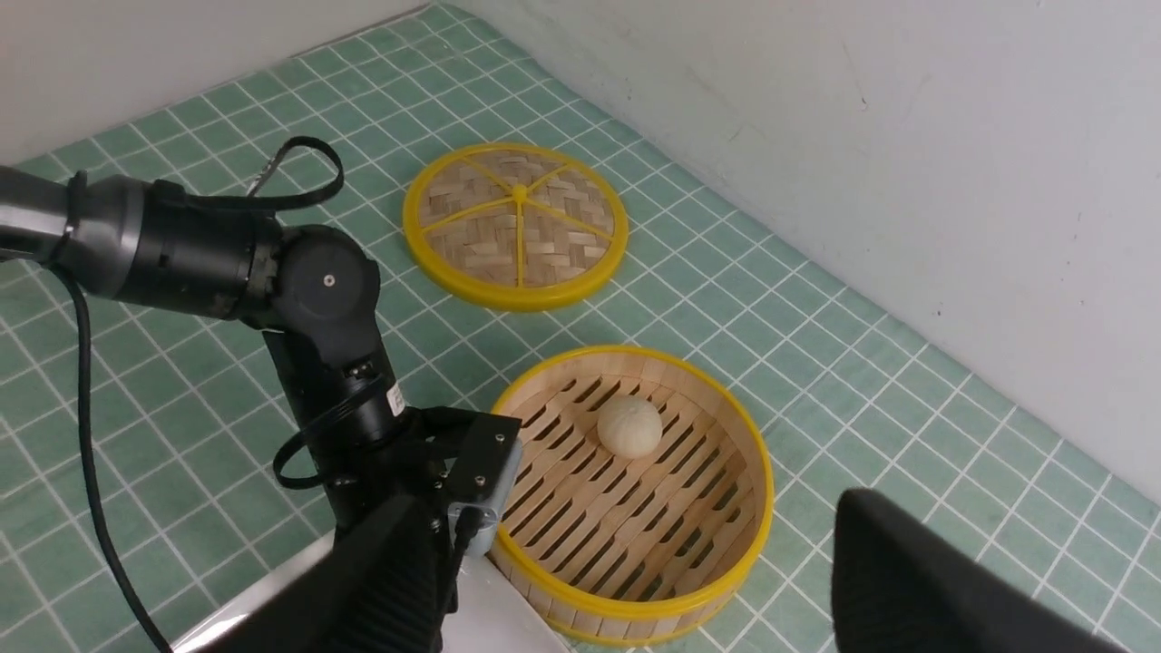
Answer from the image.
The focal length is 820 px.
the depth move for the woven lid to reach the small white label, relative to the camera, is closer
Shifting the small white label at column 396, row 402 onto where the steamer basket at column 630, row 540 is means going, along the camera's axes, 0.138 m to the right, 0.115 m down and 0.150 m forward.
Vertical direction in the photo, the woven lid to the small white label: down.
